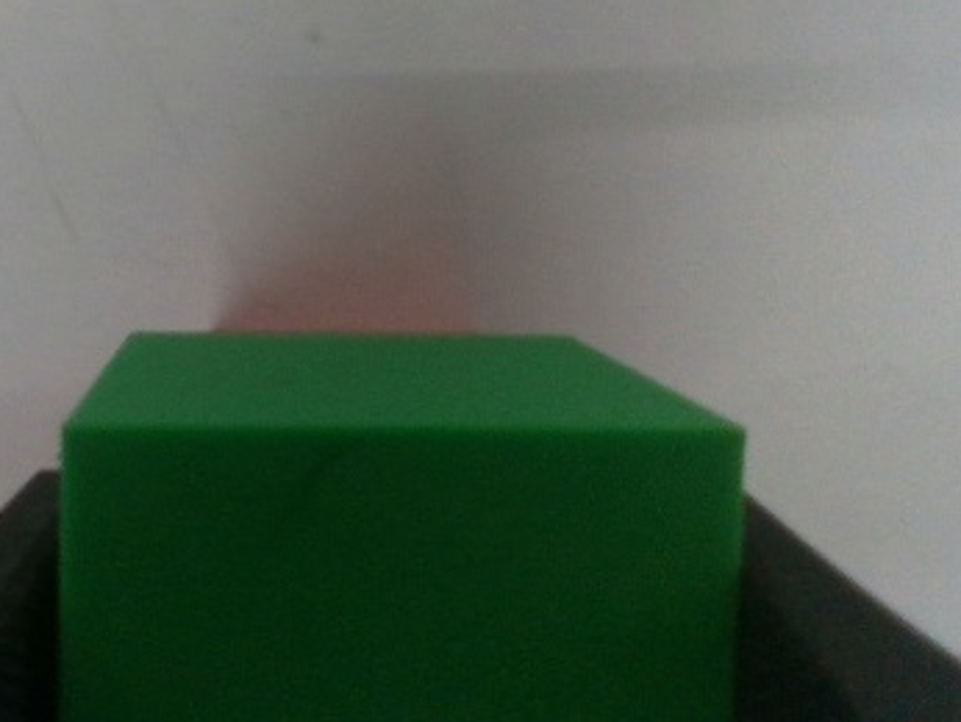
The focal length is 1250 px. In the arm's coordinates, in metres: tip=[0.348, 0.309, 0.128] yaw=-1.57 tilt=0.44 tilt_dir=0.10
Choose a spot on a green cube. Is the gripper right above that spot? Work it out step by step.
Green cube: pixel (398, 553)
Spot straight below the gripper: (367, 579)
Error right in the image ≈ 0.003 m
Error up in the image ≈ 0.005 m
Image right, in the arm's axes = (cos(yaw), sin(yaw)) = (cos(-1.57), sin(-1.57)) = (0.001, -1.000)
Image up, in the arm's axes = (-sin(yaw), cos(yaw)) = (1.000, 0.001)
Move = error right × image right + error up × image up = 0.003 × (0.001, -1.000) + 0.005 × (1.000, 0.001) = (0.005, -0.003) m
Target = tip + move = (0.348, 0.309) + (0.005, -0.003) = (0.353, 0.306) m
Length of the move = √(0.005² + (-0.003)²) = 0.006 m
Lined up (within 0.02 m)? 0.006 < 0.02, so yes
